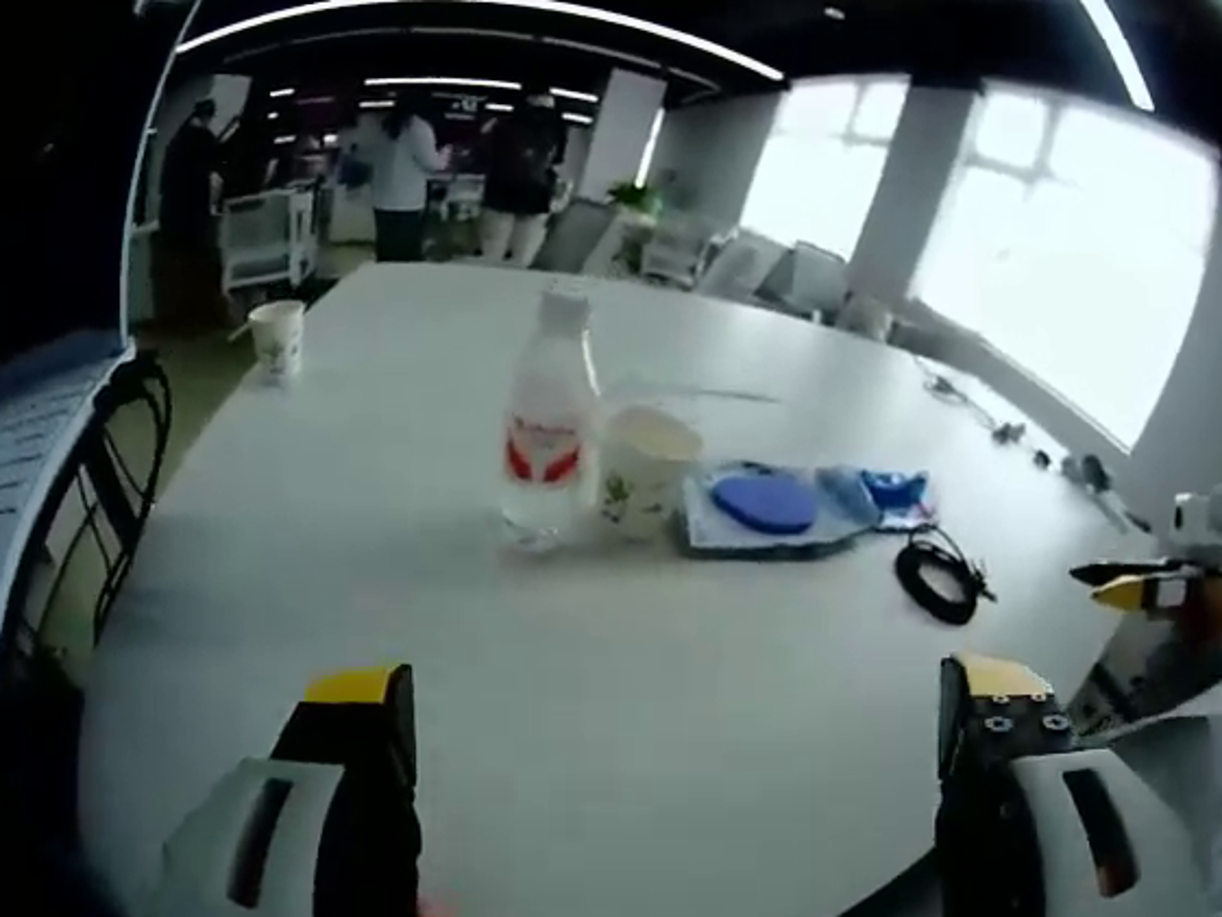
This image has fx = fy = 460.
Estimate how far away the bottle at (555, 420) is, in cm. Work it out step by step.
Physical span ≈ 5.2 cm
Opposite edges: (506, 415), (592, 425)
Apparent span = sqrt((592 - 506)^2 + (425 - 415)^2) = 87 px
Distance from the camera = focal length * physical span / apparent span = 460 * 5.2 / 87 = 27.5 cm
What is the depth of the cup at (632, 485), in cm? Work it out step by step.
Physical span ≈ 9.7 cm
Opposite edges: (615, 528), (664, 411)
Apparent span = sqrt((664 - 615)^2 + (528 - 411)^2) = 127 px
Distance from the camera = focal length * physical span / apparent span = 460 * 9.7 / 127 = 35.1 cm
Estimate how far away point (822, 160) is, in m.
3.12
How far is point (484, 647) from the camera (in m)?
0.24
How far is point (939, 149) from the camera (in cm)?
206.8
